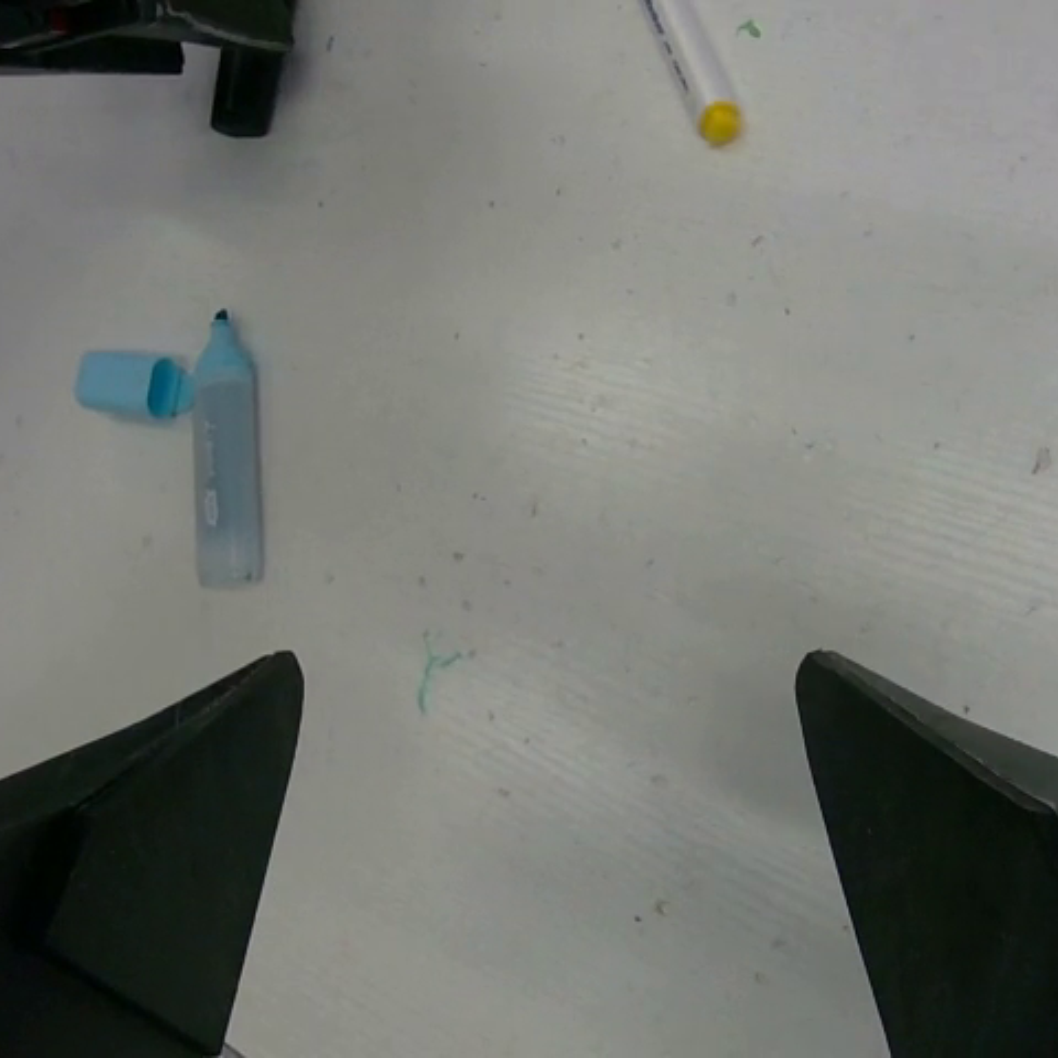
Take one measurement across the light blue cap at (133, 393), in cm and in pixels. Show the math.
True size ≈ 2.5 cm
Opposite edges: (132, 419), (137, 353)
Size in pixels = √((137 − 132)² + (419 − 353)²) = 66 px
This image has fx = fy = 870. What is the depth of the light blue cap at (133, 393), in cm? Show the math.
Depth = focal length × true size ÷ size in pixels = 870 × 2.5 ÷ 66 = 33.0 cm
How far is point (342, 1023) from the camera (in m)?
0.280
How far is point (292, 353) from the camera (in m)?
0.315
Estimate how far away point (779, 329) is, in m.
0.253
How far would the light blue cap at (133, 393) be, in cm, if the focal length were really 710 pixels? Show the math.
Depth = focal length × true size ÷ size in pixels = 710 × 2.5 ÷ 66 = 26.9 cm
